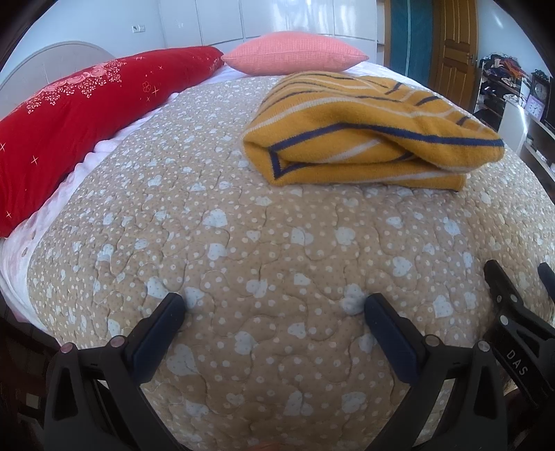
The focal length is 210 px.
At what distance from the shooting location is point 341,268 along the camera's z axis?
11.3 centimetres

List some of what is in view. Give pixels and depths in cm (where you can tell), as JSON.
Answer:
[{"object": "red bolster", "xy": [86, 121]}, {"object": "pink pillow", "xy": [295, 52], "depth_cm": 44.2}, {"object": "beige quilt", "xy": [242, 243], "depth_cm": 13.0}]

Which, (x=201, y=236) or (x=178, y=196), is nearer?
(x=201, y=236)

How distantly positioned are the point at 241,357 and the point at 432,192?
0.618ft

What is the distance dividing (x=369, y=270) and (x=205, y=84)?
0.625 meters

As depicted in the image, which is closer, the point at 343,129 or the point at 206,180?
the point at 343,129

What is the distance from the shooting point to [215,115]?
315 mm

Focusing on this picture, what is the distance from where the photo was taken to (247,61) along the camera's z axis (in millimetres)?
467

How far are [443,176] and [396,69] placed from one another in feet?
11.052

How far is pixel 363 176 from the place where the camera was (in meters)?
0.143

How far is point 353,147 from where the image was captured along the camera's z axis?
128 millimetres

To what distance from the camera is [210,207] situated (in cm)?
15.6

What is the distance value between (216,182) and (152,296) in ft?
0.360

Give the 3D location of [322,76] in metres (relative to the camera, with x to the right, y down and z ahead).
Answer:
(0.051, -0.166, 0.178)

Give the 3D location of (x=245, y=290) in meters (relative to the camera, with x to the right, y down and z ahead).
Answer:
(-0.015, 0.031, 0.110)

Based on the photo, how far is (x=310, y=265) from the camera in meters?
0.116

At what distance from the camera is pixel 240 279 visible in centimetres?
11.4

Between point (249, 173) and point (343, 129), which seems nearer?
point (343, 129)
